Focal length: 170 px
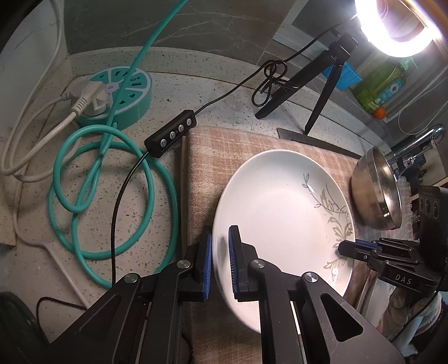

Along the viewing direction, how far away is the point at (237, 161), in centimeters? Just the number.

17.7

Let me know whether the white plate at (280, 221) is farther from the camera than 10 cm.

Yep.

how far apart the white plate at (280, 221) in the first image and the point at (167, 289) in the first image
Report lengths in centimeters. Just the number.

13.3

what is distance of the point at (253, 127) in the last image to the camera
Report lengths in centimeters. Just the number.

25.2

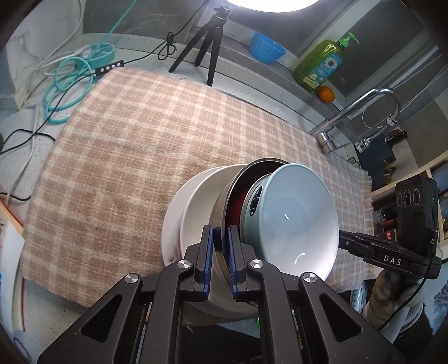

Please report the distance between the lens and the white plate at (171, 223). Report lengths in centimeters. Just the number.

18.0

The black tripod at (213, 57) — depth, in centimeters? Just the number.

31.2

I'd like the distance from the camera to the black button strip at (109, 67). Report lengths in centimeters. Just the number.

24.6

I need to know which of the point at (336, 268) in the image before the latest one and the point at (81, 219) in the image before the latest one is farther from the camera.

point at (336, 268) in the image before the latest one

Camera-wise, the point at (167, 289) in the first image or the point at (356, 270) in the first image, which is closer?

point at (167, 289) in the first image

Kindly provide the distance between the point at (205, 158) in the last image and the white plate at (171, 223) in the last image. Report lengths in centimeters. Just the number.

11.7

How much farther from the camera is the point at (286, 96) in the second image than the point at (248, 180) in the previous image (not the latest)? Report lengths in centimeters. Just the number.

33.0

